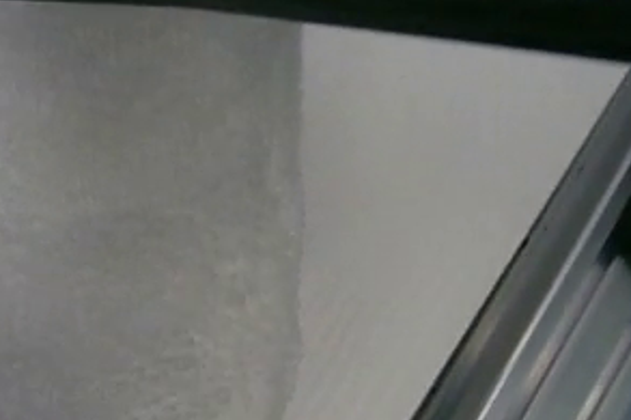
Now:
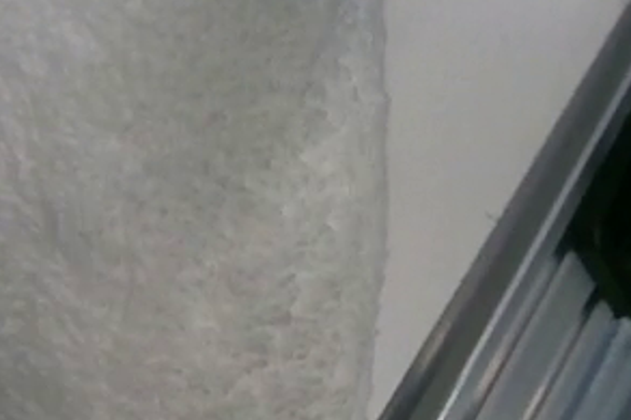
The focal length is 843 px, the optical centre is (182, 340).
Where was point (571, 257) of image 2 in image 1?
[619, 262]
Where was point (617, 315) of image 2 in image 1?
out of view
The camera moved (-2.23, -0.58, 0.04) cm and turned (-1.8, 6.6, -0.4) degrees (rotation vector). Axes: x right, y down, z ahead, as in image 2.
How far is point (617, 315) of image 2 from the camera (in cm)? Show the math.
Match in image 1: out of view, so can't triangulate
Depth ≈ 31.1 cm
